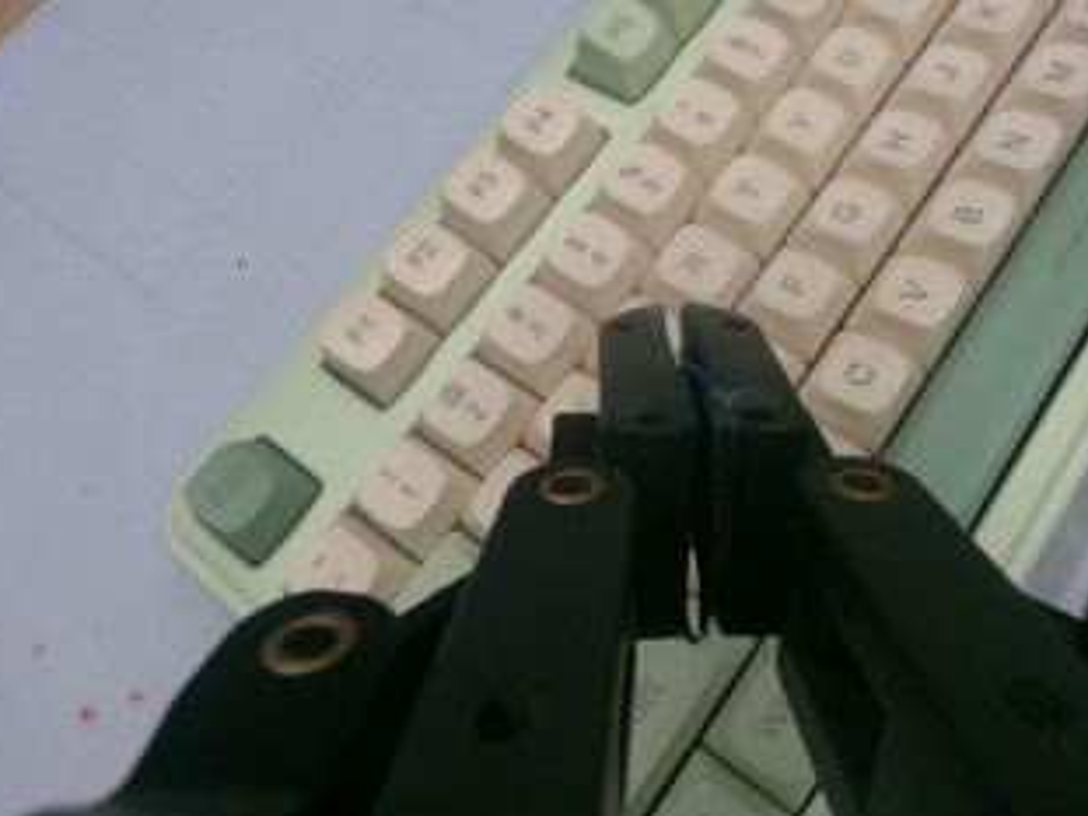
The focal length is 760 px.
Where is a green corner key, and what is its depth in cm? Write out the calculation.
Location: (250, 495)
Edges: (213, 537), (286, 451)
Size in the image = sqrt((286 - 213)^2 + (537 - 451)^2) = 113 px
Physical size ≈ 2.0 cm
Distance = focal length * physical size / size in the image = 760 * 2.0 / 113 = 13.5 cm
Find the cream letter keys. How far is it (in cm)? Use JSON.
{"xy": [802, 225], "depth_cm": 14.6}
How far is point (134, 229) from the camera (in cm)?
22.8
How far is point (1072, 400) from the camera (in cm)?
13.1
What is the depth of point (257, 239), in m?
0.216
